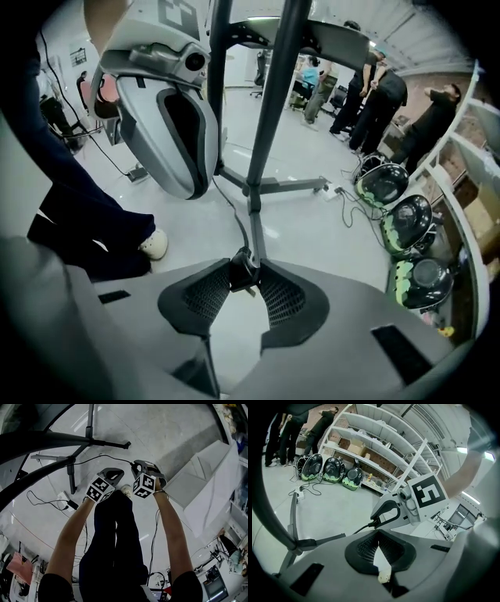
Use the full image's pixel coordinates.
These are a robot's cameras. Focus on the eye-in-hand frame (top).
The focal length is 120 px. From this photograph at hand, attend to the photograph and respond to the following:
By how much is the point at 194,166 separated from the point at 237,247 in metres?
0.41

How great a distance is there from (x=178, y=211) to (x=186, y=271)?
47.5 cm

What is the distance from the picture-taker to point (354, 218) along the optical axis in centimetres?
61.3

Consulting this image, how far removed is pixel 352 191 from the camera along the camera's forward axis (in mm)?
767

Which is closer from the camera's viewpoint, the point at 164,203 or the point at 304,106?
the point at 164,203

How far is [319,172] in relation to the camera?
809 millimetres

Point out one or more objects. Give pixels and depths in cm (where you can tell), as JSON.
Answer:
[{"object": "stand", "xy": [264, 117], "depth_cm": 24.5}, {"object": "cable", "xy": [237, 219]}]

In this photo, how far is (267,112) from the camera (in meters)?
0.23

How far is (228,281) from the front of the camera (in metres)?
0.10

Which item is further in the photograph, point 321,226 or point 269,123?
point 321,226

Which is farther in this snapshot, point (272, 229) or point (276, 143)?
point (276, 143)

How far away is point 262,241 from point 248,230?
0.437ft

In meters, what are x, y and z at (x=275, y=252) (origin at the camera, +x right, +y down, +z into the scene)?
(0.107, 0.204, 0.445)

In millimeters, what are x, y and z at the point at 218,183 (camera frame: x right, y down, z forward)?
(-153, -89, 589)

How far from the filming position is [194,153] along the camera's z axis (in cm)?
8.2

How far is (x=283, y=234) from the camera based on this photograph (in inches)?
19.41

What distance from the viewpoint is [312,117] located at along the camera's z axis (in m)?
1.32

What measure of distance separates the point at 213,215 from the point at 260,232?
22.7 centimetres
